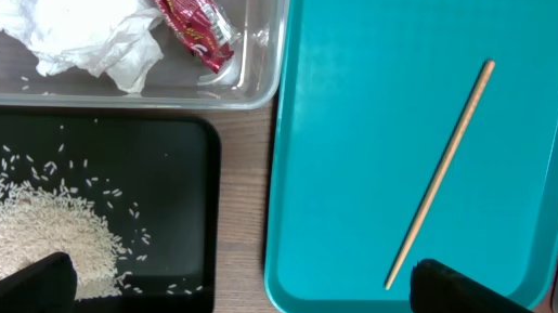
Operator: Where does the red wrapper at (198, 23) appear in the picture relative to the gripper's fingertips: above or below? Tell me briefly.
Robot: In the picture, the red wrapper at (198, 23) is above the gripper's fingertips.
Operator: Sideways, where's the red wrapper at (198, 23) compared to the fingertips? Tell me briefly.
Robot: Looks like 3.5cm left.
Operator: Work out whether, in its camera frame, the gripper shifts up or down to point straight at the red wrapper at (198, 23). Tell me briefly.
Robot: It's up.
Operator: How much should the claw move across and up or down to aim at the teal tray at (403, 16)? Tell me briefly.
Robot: Slide 14.3cm right and 4.0cm up.
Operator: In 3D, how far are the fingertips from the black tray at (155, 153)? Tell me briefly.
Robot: About 23.2cm from the black tray at (155, 153).
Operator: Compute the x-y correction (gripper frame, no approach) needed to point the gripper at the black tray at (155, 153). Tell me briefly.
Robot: Move the gripper 7.9cm left and 6.9cm down.
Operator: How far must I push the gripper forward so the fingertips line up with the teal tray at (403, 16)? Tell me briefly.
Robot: Still 26.4cm.
